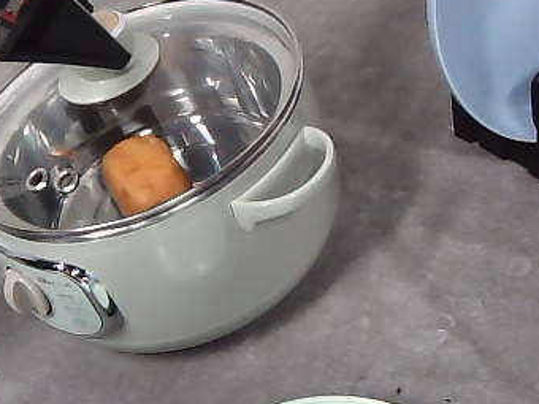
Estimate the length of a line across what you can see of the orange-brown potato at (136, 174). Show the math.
Physical size ≈ 5.1 cm
Endpoints: (107, 189), (171, 157)
Size in pixels = √((171 - 107)² + (189 - 157)²) = 72 px
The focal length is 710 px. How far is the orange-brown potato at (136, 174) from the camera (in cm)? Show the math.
Distance from the camera = focal length × physical size / size in pixels = 710 × 5.1 / 72 = 50.3 cm
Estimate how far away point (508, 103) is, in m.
0.493
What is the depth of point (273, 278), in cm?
45.5
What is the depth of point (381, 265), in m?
0.498
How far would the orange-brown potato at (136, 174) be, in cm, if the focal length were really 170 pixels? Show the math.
Distance from the camera = focal length × physical size / size in pixels = 170 × 5.1 / 72 = 12.0 cm
